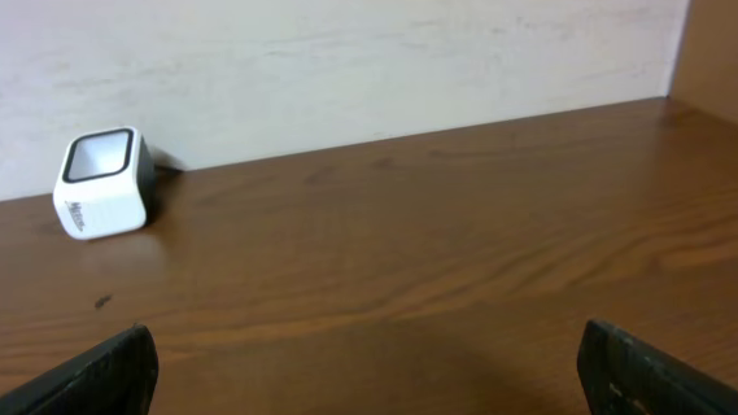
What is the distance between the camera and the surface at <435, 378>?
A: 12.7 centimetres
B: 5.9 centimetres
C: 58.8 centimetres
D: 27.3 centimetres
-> D
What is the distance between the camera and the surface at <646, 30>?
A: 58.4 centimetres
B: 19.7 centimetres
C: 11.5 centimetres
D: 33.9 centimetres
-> A
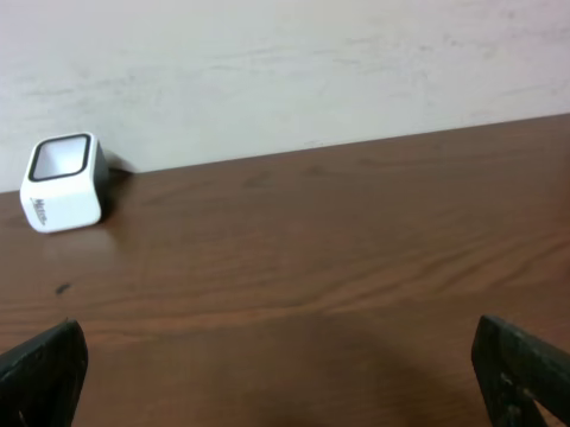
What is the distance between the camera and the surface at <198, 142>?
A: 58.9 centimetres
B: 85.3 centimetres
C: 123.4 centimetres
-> A
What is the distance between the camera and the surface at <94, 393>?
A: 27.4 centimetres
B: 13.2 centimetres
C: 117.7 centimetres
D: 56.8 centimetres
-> A
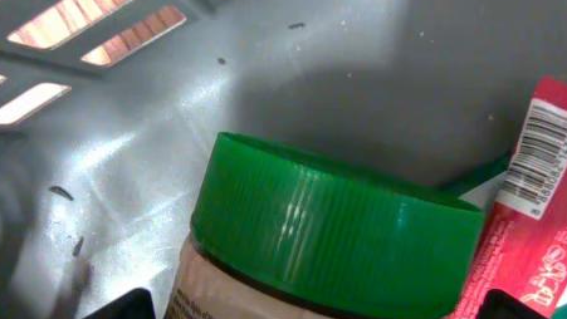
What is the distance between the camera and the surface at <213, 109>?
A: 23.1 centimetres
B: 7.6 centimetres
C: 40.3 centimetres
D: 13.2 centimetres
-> D
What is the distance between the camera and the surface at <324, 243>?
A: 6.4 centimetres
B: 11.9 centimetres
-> A
